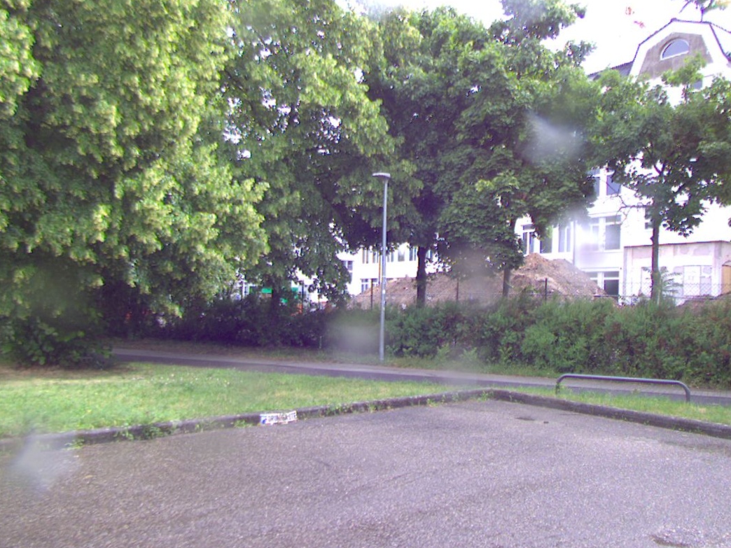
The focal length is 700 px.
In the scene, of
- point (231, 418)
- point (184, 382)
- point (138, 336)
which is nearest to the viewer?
point (231, 418)

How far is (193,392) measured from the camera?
10.2m

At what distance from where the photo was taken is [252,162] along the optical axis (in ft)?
58.4

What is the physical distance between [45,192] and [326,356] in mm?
8098

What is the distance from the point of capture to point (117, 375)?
1299 centimetres

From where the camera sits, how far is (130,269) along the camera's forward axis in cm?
1251

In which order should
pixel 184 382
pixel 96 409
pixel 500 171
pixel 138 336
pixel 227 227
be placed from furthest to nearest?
pixel 138 336 → pixel 500 171 → pixel 227 227 → pixel 184 382 → pixel 96 409

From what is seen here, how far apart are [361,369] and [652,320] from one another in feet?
20.6

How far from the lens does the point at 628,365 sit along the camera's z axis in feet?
48.0

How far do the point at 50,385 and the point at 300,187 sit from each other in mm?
9565

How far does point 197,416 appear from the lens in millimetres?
8130

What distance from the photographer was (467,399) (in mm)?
10489

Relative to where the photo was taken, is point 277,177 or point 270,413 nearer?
point 270,413

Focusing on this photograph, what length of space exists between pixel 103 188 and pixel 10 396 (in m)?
3.97

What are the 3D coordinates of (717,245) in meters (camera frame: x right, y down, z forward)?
(22.34, -1.75, 43.90)

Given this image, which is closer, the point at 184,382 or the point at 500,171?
the point at 184,382

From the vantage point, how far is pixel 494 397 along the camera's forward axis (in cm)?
1078

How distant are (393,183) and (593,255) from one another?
40.3m

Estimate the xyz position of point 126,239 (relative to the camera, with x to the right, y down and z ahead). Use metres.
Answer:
(-4.24, -0.58, 12.46)

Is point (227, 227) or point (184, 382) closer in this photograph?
point (184, 382)

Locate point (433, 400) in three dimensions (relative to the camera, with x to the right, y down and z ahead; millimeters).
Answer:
(1001, 1785, 10074)

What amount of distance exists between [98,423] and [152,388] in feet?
10.5

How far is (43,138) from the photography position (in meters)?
12.8
